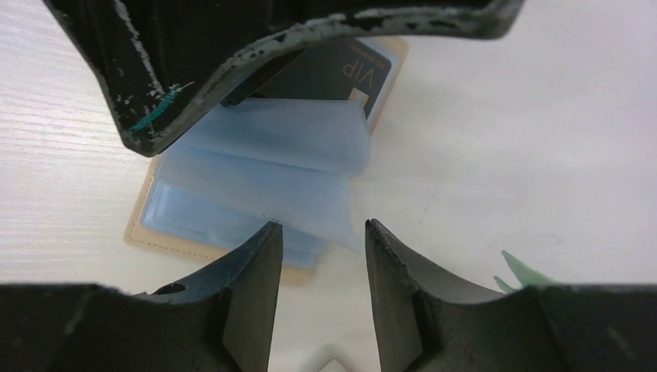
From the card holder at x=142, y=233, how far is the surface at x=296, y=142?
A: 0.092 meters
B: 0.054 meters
A
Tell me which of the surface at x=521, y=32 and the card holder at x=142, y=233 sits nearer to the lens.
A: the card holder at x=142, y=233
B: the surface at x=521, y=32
A
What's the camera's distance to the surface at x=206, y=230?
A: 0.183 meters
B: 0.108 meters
A
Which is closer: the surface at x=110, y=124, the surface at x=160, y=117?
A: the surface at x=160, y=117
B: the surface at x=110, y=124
A
